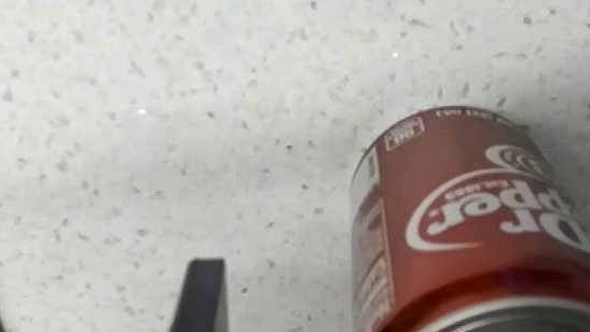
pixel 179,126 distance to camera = 0.228 m
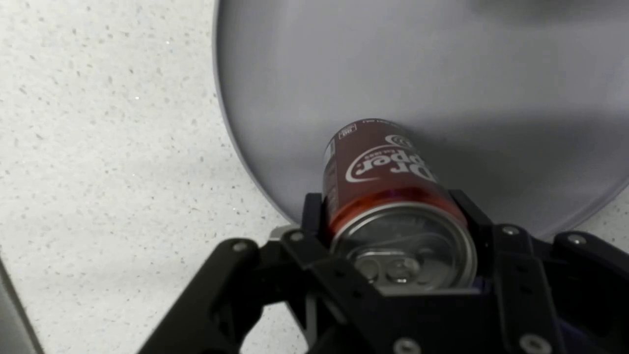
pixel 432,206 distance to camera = 0.130 m
